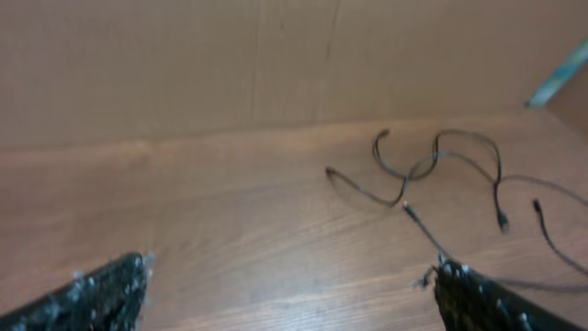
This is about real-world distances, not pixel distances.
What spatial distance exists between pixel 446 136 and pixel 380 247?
39.4 cm

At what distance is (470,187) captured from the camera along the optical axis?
645 millimetres

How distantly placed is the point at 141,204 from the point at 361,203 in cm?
40.3

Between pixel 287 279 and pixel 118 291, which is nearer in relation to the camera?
pixel 118 291

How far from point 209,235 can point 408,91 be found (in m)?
0.56

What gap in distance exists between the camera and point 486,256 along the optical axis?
0.54 meters

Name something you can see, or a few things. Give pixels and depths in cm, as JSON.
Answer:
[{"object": "brown wall", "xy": [275, 63], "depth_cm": 58.4}]

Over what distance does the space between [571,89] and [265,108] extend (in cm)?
87.0

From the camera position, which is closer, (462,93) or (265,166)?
(265,166)

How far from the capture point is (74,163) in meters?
0.56

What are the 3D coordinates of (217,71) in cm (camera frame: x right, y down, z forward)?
(-14.7, -17.9, 56.4)

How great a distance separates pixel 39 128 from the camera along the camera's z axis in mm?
555

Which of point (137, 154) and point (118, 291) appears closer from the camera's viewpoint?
point (118, 291)

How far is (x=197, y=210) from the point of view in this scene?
529mm

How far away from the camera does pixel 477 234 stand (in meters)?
0.56

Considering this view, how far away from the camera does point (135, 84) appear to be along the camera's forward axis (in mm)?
541

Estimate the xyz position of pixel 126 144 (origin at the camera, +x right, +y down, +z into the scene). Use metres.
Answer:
(-0.346, -0.043, 0.609)

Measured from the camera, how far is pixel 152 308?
416 millimetres
